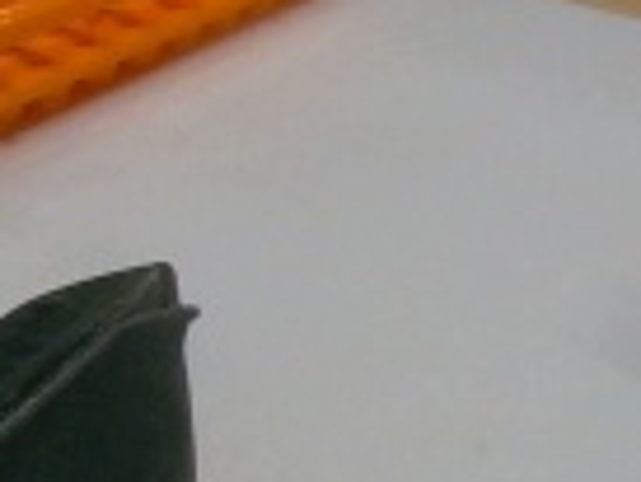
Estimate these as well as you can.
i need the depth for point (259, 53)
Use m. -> Around 0.477 m
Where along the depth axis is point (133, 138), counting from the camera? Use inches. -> Around 17.0 in
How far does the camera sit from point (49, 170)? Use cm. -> Around 42.1 cm
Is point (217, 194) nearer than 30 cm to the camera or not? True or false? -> False
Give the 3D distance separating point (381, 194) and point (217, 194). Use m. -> Around 0.060 m
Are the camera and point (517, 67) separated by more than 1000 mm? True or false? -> False
